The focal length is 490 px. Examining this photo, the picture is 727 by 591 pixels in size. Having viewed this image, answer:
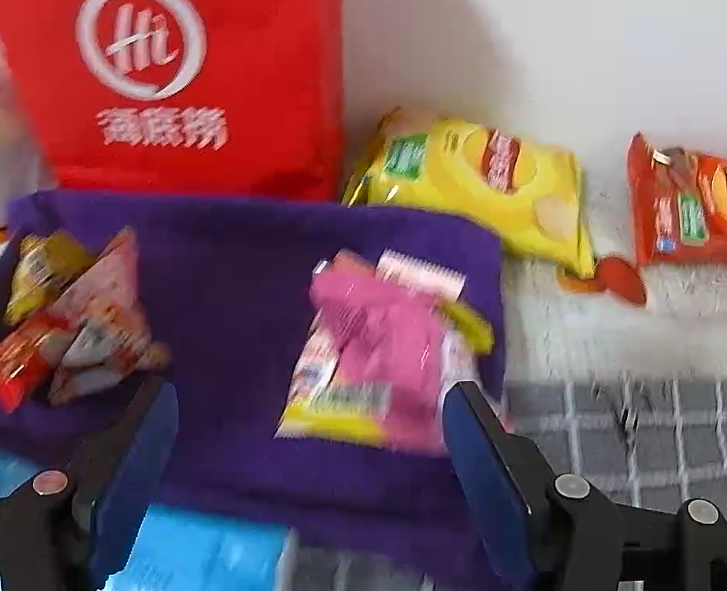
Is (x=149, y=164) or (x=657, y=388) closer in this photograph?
(x=657, y=388)

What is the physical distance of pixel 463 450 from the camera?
4.05 inches

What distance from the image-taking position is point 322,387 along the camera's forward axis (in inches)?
9.01

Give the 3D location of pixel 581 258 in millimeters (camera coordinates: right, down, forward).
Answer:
(162, -25, 335)

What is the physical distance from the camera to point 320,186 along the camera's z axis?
320 mm

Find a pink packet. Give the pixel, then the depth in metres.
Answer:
(379,350), 0.215 metres

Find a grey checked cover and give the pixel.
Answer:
[692, 460]

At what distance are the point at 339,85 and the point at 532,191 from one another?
0.164 meters

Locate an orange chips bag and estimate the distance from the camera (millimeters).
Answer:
[709, 208], 343 millimeters

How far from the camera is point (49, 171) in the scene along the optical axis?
343mm

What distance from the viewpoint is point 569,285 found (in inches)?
13.30

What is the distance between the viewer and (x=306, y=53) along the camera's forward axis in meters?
0.240

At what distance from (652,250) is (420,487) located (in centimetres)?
27.2

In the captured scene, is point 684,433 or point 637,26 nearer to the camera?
point 684,433

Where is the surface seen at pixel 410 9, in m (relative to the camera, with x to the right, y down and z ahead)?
(0.041, -0.215, 0.322)

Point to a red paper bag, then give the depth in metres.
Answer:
[174, 17], 0.224 metres

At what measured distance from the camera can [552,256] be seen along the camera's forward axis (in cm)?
33.1

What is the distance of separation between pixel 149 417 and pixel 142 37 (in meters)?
0.242

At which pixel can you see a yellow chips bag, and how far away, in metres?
(487, 175), 0.343 metres

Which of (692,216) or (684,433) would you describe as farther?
(692,216)

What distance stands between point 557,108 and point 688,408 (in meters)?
0.266

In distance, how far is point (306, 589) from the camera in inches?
8.26
